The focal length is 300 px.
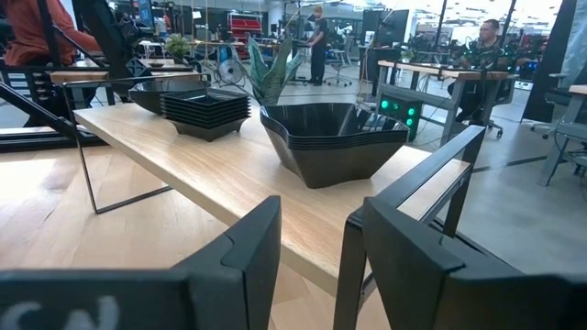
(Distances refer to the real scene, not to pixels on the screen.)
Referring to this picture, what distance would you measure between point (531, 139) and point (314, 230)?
4387mm

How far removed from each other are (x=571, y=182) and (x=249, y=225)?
144.73 inches

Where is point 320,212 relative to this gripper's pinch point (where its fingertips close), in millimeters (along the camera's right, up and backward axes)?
(7, -10, -76)

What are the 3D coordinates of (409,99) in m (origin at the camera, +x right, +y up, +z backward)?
(1.245, 0.699, -3.141)

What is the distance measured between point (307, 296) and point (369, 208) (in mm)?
234

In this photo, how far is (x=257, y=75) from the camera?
67.8 cm

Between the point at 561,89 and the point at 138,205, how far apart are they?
365.5 centimetres

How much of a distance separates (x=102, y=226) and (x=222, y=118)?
21.8cm

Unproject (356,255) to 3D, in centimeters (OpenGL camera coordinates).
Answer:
(2.7, -3.7, -12.4)

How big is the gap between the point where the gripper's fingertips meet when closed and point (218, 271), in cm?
5.7

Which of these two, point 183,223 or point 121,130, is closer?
point 121,130

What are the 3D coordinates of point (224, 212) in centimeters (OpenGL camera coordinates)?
(-4.3, -3.0, -19.3)

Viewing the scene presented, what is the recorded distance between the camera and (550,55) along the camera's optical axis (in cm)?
289.4

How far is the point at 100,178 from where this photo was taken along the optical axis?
0.511 meters

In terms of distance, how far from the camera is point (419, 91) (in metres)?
3.085

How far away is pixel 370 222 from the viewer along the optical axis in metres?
0.097

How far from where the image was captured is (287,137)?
0.191 m

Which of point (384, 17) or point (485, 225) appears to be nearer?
point (485, 225)

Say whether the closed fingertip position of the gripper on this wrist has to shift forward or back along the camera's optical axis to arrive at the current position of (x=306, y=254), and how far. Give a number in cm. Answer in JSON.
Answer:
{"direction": "forward", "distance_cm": 3.8}

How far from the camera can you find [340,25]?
3.886 meters

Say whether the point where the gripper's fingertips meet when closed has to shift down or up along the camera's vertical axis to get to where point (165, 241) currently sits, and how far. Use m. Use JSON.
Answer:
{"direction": "down", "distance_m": 0.073}

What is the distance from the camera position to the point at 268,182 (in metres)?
0.220

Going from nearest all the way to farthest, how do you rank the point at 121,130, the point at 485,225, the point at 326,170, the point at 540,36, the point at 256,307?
the point at 256,307
the point at 326,170
the point at 121,130
the point at 485,225
the point at 540,36

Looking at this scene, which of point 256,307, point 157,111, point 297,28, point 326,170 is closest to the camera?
point 256,307

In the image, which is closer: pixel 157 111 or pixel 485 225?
pixel 157 111

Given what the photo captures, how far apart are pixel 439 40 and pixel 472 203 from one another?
1.552 metres

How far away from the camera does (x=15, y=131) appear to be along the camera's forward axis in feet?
2.327
